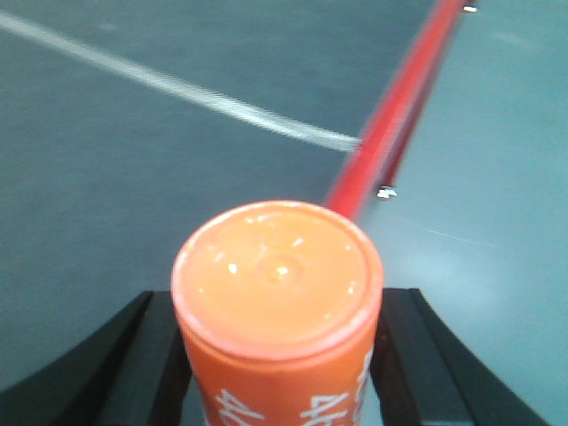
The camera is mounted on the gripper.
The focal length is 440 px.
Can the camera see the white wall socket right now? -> No
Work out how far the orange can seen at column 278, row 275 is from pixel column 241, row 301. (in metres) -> 0.01
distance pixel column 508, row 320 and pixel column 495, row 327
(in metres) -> 0.06
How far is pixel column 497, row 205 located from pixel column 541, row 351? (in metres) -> 0.53
